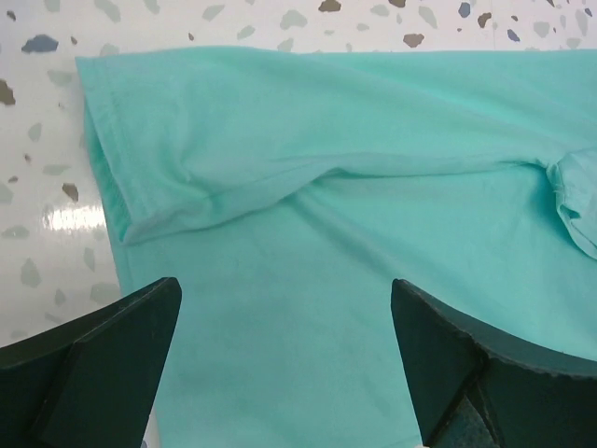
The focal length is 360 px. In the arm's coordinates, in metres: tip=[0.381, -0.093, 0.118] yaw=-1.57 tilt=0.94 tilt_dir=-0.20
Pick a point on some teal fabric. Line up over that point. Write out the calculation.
Teal fabric: at (284, 182)
Going straight down, the gripper lands at: (247, 273)
Error right in the picture ~ 0.024 m
Error up in the picture ~ 0.064 m
Picture right, in the arm's axes = (cos(yaw), sin(yaw)) = (cos(-1.57), sin(-1.57)) = (0.001, -1.000)
Picture up, in the arm's axes = (-sin(yaw), cos(yaw)) = (1.000, 0.001)
Move = error right * picture right + error up * picture up = 0.024 * (0.001, -1.000) + 0.064 * (1.000, 0.001) = (0.064, -0.024) m
Target = tip + move = (0.381, -0.093) + (0.064, -0.024) = (0.445, -0.117) m
Distance to move = sqrt(0.064**2 + (-0.024)**2) = 0.068 m
Lined up before moving (within 0.02 m)? 0.068 >= 0.02, so no
